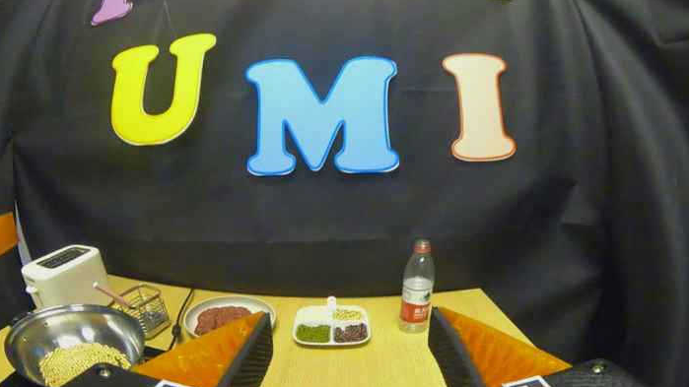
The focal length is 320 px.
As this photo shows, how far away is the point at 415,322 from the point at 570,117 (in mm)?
668

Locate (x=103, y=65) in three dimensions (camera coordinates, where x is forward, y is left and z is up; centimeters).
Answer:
(65.5, 71.2, 42.0)

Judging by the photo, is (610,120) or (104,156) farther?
(104,156)

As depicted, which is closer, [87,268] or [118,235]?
[87,268]

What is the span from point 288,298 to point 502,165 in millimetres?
648

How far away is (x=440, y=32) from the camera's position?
2.158 ft

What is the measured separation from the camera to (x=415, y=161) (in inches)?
27.89

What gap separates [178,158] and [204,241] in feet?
0.81

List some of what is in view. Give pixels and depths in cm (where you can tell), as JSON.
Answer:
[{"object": "white toaster", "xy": [63, 275]}, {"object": "wire basket", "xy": [145, 306]}, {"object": "pot", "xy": [73, 341]}, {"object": "bottle", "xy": [416, 299], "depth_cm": 57.8}]

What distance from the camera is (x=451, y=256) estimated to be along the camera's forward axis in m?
0.74

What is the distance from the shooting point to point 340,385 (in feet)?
1.44

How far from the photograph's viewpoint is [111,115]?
26.89 inches

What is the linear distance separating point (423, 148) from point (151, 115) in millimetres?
691

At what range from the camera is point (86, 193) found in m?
0.72

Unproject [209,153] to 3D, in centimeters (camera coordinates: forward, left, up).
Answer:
(70.7, 32.4, 10.8)

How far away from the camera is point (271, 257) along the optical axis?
2.457ft

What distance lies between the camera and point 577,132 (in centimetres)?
62.7
